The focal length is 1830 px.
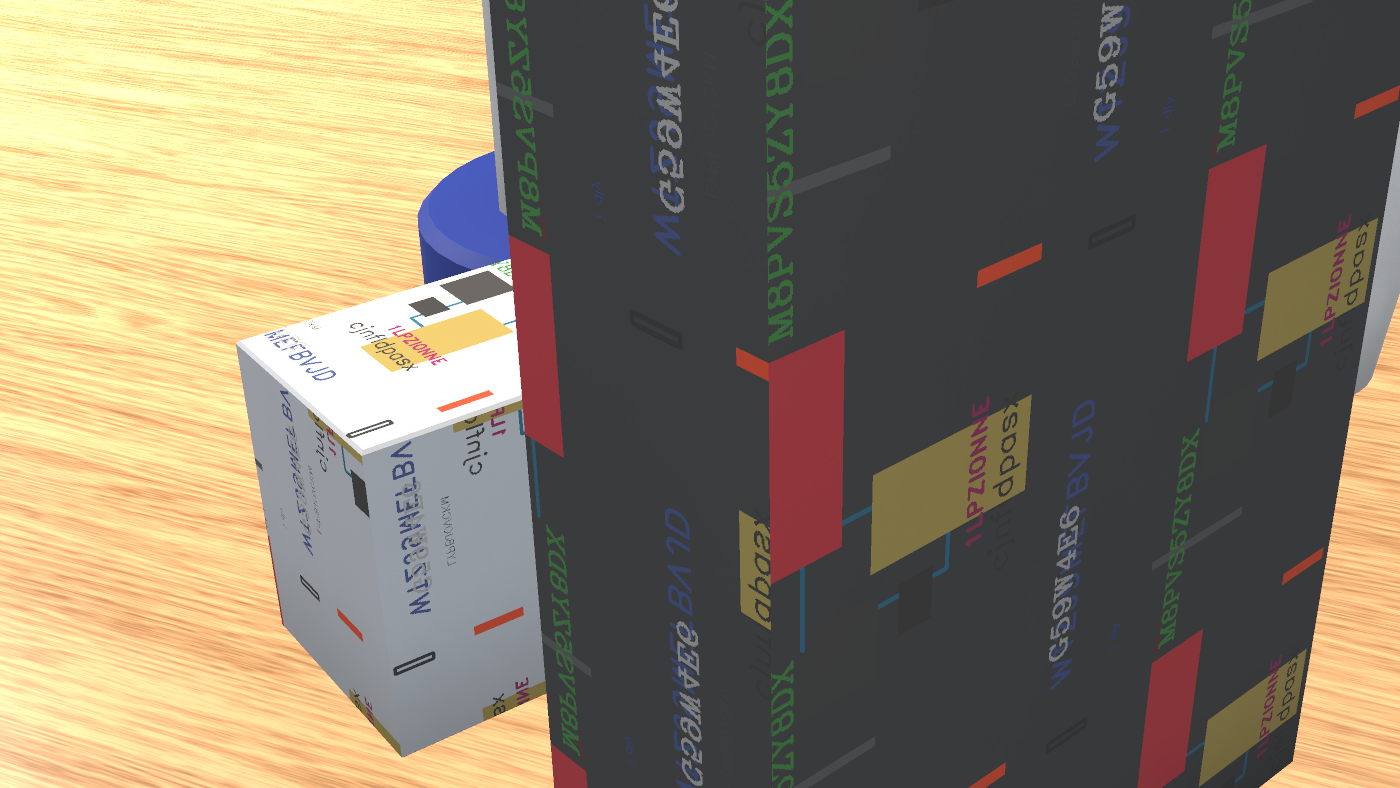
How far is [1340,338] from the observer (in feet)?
1.141

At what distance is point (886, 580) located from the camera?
27.6 centimetres

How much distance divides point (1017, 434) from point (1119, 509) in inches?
1.55

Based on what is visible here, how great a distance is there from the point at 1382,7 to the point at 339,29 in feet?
2.181

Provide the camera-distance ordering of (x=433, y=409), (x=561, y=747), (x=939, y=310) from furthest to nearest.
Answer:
(x=433, y=409) → (x=561, y=747) → (x=939, y=310)

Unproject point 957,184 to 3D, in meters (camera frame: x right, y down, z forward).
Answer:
(0.036, -0.029, 0.254)

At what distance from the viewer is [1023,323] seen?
0.906 feet

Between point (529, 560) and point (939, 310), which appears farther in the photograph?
point (529, 560)

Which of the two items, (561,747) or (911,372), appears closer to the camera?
(911,372)

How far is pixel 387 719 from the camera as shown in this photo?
0.414 metres

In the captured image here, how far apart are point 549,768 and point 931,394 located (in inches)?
7.07

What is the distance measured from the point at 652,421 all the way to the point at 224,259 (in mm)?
430

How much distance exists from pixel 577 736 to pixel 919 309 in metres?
0.107

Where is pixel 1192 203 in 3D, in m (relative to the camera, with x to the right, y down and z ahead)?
(0.080, -0.031, 0.296)

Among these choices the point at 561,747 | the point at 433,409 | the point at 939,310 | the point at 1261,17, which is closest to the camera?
the point at 939,310

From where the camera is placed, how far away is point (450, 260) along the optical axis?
1.901 ft

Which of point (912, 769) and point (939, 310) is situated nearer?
point (939, 310)

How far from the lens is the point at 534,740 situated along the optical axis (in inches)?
16.50

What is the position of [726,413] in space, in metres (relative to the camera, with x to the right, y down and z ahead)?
(0.004, 0.003, 0.252)

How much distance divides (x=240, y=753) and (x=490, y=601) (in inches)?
2.69

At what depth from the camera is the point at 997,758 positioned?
317mm

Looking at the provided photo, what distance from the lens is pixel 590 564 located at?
29.5 cm

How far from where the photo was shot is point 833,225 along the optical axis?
0.239 meters
